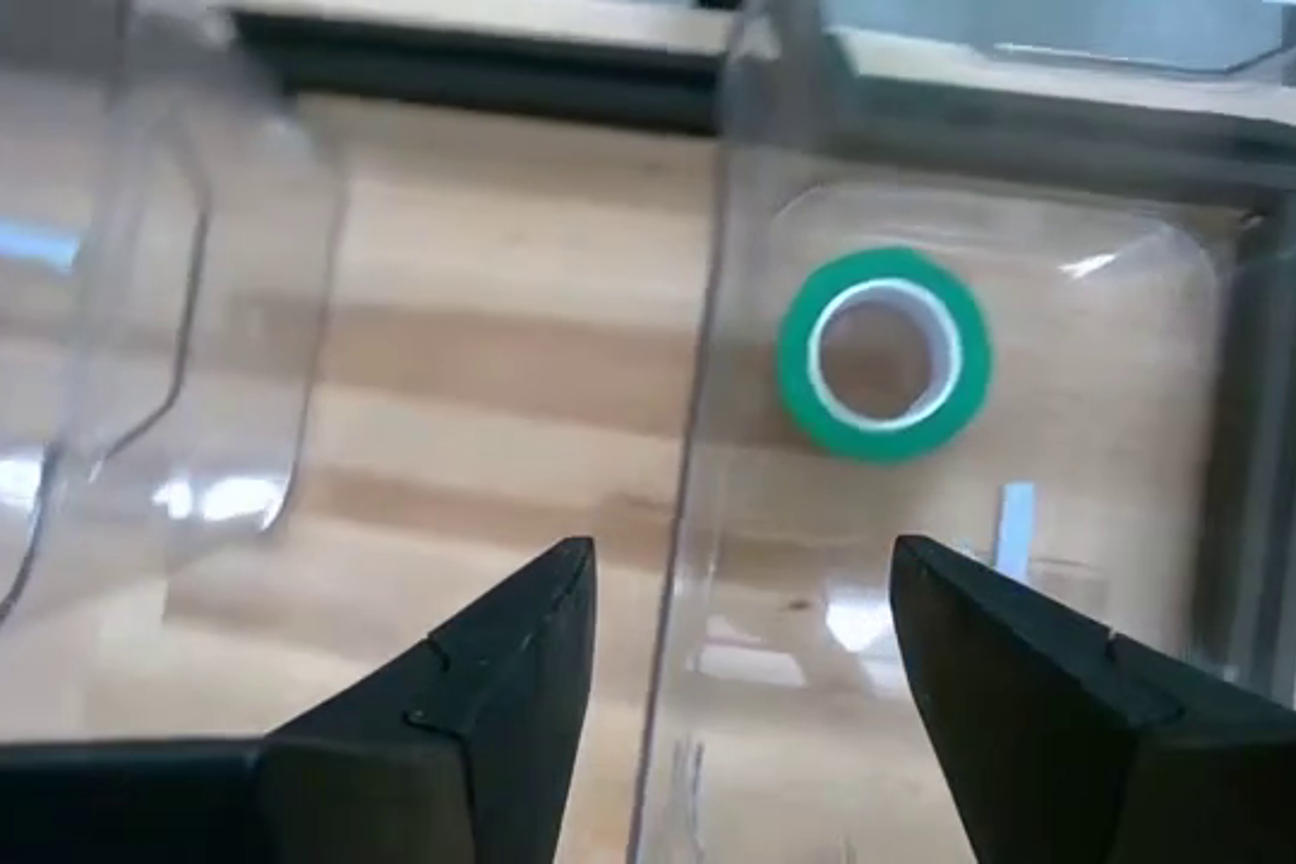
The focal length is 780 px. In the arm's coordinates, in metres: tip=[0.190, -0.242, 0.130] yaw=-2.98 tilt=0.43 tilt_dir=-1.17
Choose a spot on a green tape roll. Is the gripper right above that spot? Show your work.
Green tape roll: pixel (894, 277)
Where the gripper would land: (762, 516)
Error right in the image ≈ 0.038 m
Error up in the image ≈ 0.070 m
Image right, in the arm's axes = (cos(yaw), sin(yaw)) = (cos(-2.98), sin(-2.98)) = (-0.987, -0.161)
Image up, in the arm's axes = (-sin(yaw), cos(yaw)) = (0.161, -0.987)
Move = error right * image right + error up * image up = 0.038 * (-0.987, -0.161) + 0.070 * (0.161, -0.987) = (-0.026, -0.075) m
New position = tip + move = (0.190, -0.242) + (-0.026, -0.075) = (0.164, -0.317) m
Distance to move = sqrt((-0.026)^2 + (-0.075)^2) = 0.079 m
Lined up (within 0.02 m)? 0.079 >= 0.02, so no
